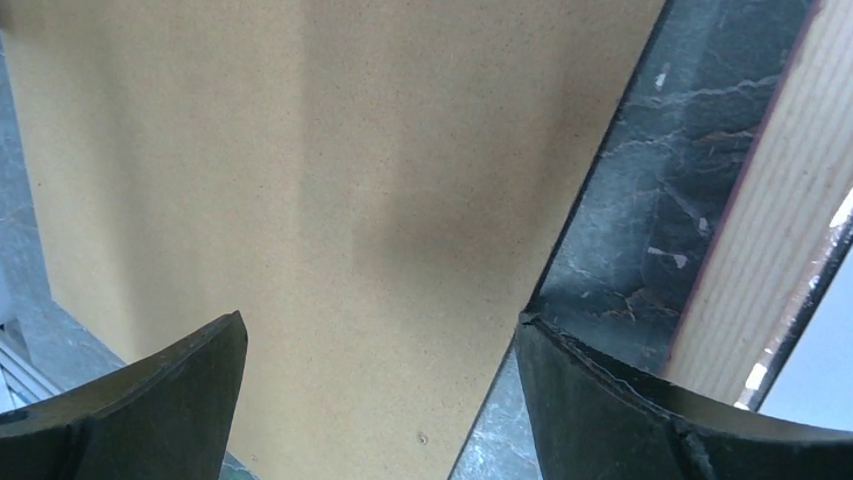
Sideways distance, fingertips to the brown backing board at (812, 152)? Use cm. Right: 8.9cm
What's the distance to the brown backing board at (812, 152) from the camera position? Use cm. About 10.2cm
